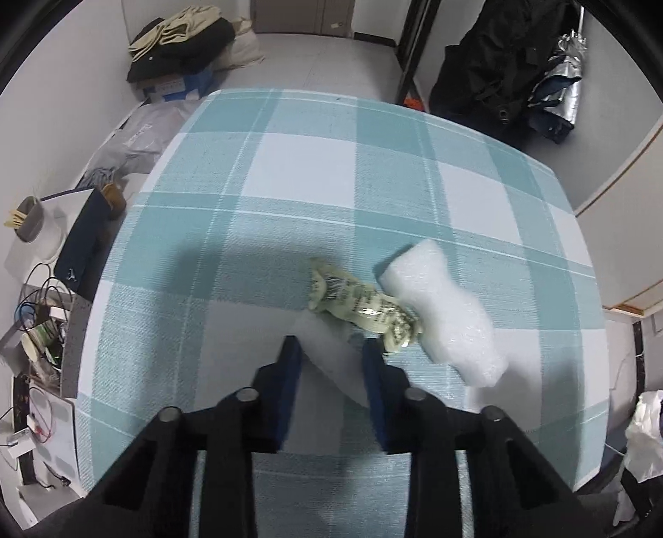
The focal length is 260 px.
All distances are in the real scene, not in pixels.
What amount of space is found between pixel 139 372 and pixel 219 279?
0.071m

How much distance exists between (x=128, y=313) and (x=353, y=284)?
0.130 m

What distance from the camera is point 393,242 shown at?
0.157m

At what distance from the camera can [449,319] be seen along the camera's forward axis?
0.118 meters

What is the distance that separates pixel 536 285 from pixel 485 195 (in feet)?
0.286

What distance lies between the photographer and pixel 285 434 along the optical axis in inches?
2.69

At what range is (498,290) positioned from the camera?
0.154m

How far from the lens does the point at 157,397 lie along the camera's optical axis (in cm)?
10.1

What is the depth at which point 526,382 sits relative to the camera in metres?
0.128

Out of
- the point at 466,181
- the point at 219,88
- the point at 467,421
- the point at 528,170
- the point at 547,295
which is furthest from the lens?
the point at 219,88

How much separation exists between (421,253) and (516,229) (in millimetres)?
124

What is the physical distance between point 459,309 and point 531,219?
157mm

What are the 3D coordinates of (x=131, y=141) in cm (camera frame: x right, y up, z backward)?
(-63.1, 41.9, -57.5)

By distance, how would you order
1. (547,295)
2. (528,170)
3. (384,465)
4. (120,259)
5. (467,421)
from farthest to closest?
(528,170) → (547,295) → (120,259) → (384,465) → (467,421)

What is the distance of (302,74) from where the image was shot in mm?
1066

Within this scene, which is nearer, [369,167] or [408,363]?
[408,363]

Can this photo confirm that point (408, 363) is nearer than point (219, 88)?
Yes

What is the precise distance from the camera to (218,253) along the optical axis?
5.48 inches

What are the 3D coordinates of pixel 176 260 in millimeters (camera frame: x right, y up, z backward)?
(-90, 6, -133)

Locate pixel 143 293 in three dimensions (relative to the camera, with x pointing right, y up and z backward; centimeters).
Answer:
(-10.8, -1.3, -12.2)

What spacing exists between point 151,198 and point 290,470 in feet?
0.622

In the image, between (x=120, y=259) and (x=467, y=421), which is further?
(x=120, y=259)

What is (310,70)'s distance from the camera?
1.107m
